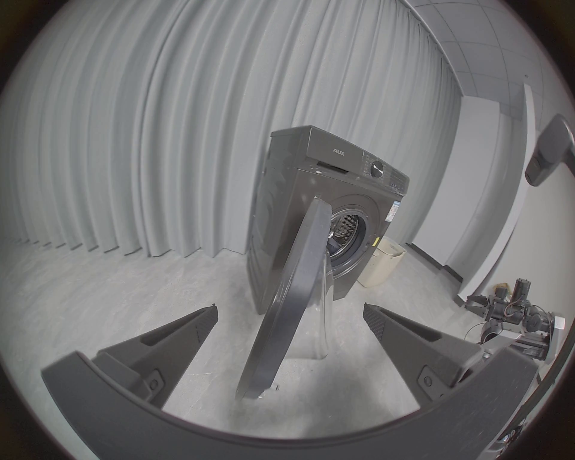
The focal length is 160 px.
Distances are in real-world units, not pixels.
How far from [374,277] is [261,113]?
1315mm

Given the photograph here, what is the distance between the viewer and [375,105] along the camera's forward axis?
2.818ft

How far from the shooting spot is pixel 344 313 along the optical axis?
86.0cm

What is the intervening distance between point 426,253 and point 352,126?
8.077 feet

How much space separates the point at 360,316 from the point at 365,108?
1431 millimetres

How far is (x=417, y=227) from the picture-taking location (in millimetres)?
2145

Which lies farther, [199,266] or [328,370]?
[199,266]

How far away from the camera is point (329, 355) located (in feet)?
1.984

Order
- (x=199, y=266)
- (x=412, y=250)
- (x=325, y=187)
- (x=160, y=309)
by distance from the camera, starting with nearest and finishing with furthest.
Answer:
(x=325, y=187) < (x=160, y=309) < (x=199, y=266) < (x=412, y=250)

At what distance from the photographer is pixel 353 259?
748mm

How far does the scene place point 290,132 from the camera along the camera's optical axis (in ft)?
1.516

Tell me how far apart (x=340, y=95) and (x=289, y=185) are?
0.856 m

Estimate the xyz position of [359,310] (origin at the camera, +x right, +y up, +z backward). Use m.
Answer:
(0.486, -0.541, -0.902)

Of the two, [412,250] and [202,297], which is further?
[412,250]

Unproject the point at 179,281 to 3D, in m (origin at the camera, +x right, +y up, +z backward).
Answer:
(-0.613, -0.298, -0.756)

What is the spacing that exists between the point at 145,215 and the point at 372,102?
1664 mm

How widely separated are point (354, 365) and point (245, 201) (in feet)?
3.522

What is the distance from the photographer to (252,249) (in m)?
0.867

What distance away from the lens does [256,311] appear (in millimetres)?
742

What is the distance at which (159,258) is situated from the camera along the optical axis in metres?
0.833

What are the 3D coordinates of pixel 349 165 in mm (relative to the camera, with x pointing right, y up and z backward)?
(195, 198, -442)

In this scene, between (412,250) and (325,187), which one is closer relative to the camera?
(325,187)

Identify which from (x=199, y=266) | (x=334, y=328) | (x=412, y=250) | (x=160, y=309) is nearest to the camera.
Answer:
(x=160, y=309)
